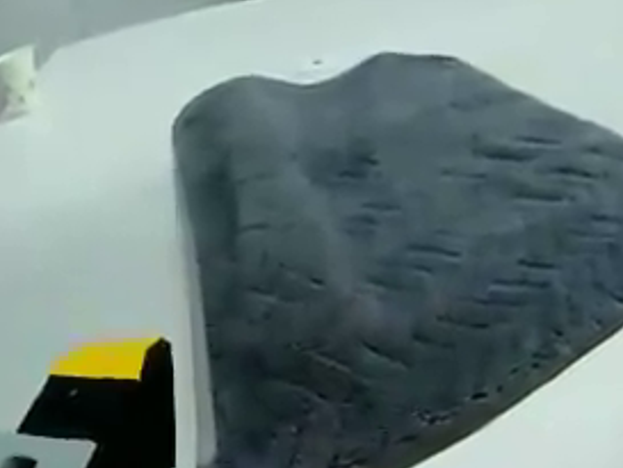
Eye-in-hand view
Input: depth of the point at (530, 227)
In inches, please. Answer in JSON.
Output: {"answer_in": 9.6}
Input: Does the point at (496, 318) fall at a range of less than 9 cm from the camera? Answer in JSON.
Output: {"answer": false}
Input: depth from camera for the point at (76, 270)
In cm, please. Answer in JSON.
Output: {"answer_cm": 30.6}
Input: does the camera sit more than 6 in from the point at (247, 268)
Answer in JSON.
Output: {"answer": true}
